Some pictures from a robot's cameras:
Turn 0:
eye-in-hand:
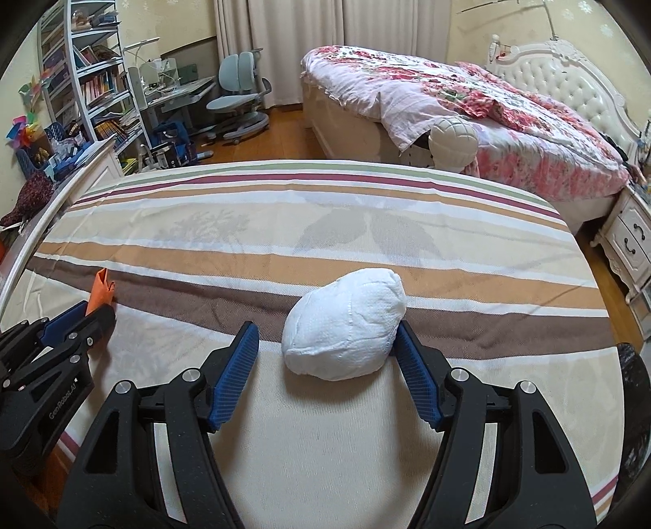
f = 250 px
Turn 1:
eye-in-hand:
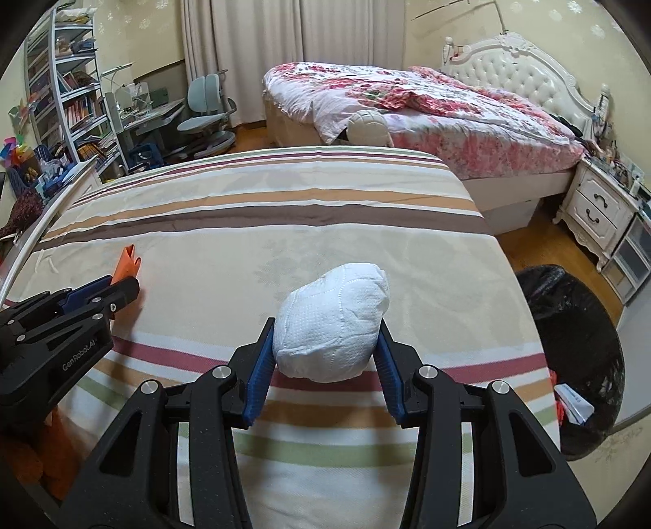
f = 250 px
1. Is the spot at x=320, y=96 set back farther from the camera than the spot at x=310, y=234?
Yes
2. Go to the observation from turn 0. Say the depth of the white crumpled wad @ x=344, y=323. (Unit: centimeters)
9.5
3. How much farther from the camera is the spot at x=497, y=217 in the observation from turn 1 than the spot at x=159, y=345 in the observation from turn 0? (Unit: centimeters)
88.7
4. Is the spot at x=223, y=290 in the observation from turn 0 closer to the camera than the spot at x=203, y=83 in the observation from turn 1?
Yes
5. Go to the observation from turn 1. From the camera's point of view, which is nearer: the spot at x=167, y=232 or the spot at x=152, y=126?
spot at x=167, y=232
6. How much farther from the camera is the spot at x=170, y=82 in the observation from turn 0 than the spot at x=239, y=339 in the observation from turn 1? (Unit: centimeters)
140.2
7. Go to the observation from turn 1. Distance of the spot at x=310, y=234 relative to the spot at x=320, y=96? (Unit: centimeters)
56.4
